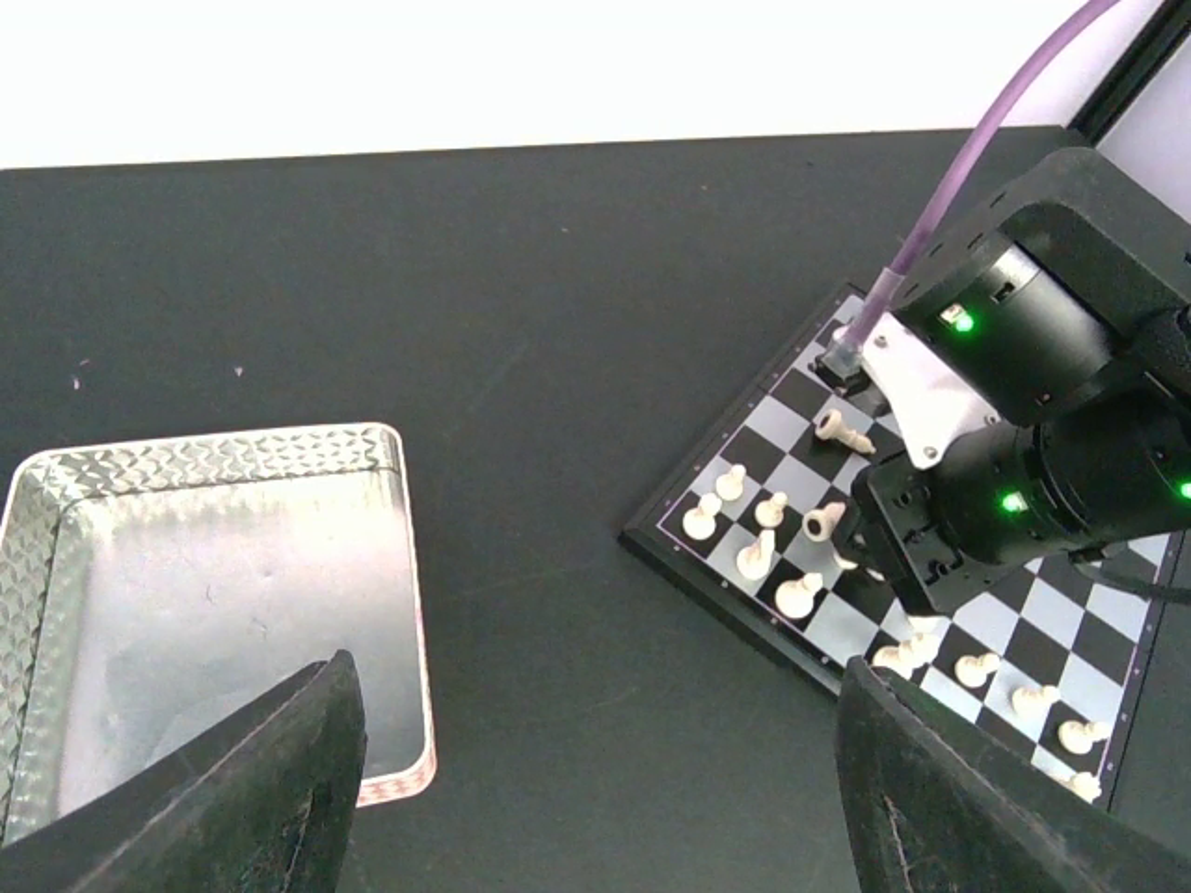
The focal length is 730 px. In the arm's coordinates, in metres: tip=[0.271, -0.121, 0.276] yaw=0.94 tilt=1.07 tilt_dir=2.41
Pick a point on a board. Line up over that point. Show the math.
Board: pixel (1072, 633)
Where the gripper would land: (496, 878)
Offset right in the image ≈ 0.311 m
Offset up in the image ≈ 0.123 m
Image right, in the arm's axes = (cos(yaw), sin(yaw)) = (cos(0.94), sin(0.94)) = (0.590, 0.808)
Image up, in the arm's axes = (-sin(yaw), cos(yaw)) = (-0.808, 0.590)
Move = offset right × image right + offset up × image up = 0.311 × (0.590, 0.808) + 0.123 × (-0.808, 0.590) = (0.084, 0.324) m
Goal = tip + move = (0.271, -0.121) + (0.084, 0.324) = (0.355, 0.203) m
Distance to move = √(0.084² + 0.324²) = 0.335 m
Lined up to begin with (within 0.02 m)? 0.335 ≥ 0.02, so no
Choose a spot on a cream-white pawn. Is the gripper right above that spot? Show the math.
Cream-white pawn: pixel (700, 519)
Where the gripper would land: (496, 878)
Offset right in the image ≈ 0.096 m
Offset up in the image ≈ 0.172 m
Image right, in the arm's axes = (cos(yaw), sin(yaw)) = (cos(0.94), sin(0.94)) = (0.590, 0.808)
Image up, in the arm's axes = (-sin(yaw), cos(yaw)) = (-0.808, 0.590)
Move = offset right × image right + offset up × image up = 0.096 × (0.590, 0.808) + 0.172 × (-0.808, 0.590) = (-0.082, 0.179) m
Goal = tip + move = (0.271, -0.121) + (-0.082, 0.179) = (0.189, 0.058) m
Distance to move = √((-0.082)² + 0.179²) = 0.197 m
Lined up (within 0.02 m)? 0.197 ≥ 0.02, so no
